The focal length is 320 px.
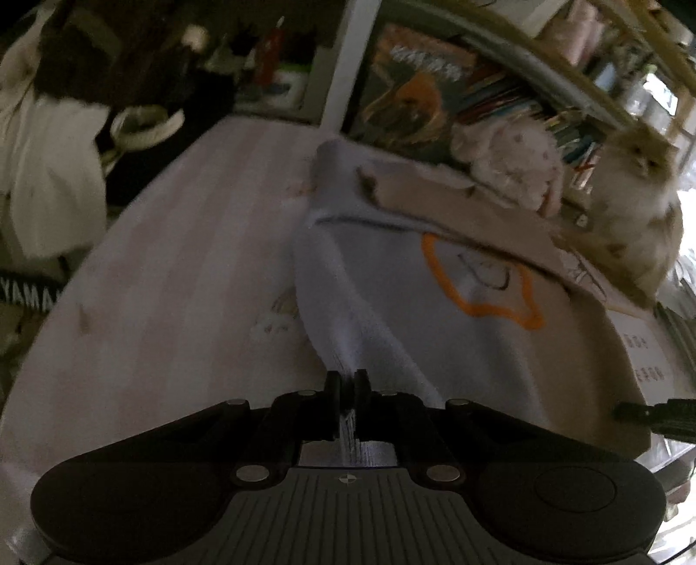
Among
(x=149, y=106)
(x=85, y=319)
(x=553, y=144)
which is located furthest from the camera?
(x=553, y=144)

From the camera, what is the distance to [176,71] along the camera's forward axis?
32.0 centimetres

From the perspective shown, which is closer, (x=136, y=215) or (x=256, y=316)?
(x=256, y=316)

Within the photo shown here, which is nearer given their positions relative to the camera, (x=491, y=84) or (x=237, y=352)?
(x=237, y=352)

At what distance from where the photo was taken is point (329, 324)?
0.617ft

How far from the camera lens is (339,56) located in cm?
42.7

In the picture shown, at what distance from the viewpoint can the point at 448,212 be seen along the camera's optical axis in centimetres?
37.0

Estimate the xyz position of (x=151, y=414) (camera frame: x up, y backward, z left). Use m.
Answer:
(-0.065, -0.149, 0.110)

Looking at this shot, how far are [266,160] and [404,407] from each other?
1.240 feet

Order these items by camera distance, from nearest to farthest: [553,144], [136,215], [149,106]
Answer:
[136,215] → [149,106] → [553,144]

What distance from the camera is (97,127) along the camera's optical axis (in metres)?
0.26

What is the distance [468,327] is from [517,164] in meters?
0.42

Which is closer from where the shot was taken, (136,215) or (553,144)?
(136,215)

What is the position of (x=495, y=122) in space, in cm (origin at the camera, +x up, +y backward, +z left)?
(33.1, -50.1, -27.4)

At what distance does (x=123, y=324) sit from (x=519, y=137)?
2.071ft

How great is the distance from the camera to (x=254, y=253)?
259mm

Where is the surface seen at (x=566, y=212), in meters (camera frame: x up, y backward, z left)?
(0.212, -0.644, -0.530)

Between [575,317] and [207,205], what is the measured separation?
0.42 metres

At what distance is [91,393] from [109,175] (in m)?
0.26

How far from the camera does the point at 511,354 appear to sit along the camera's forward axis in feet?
0.78

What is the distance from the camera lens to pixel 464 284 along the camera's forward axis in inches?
11.52

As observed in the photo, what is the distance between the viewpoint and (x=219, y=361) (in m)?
0.19

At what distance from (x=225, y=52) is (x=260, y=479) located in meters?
0.76
